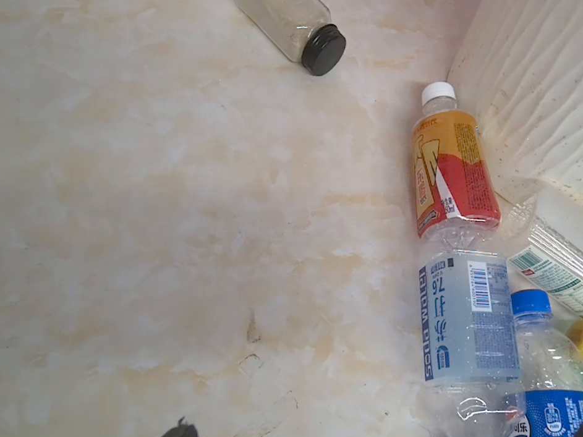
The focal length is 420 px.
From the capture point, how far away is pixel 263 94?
0.367 m

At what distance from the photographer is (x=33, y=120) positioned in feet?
1.116

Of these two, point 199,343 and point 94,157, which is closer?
point 199,343

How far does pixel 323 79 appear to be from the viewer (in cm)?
37.9

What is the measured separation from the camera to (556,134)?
0.871ft

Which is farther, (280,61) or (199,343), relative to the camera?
(280,61)

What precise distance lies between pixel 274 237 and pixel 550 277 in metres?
0.211

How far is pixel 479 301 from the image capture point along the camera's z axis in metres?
0.250

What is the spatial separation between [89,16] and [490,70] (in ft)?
1.075

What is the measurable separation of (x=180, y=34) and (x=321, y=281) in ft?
0.769

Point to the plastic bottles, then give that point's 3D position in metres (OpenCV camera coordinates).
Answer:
(469, 323), at (0.113, 0.063, 0.246)

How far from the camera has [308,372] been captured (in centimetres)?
28.4

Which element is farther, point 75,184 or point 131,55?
point 131,55

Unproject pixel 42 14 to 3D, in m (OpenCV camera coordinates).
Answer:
(-0.190, -0.151, 0.377)

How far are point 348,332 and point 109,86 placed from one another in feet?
0.833

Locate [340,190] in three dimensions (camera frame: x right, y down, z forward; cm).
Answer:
(4.2, -2.1, 33.7)

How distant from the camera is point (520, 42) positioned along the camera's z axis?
266 mm

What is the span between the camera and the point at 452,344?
24.5cm
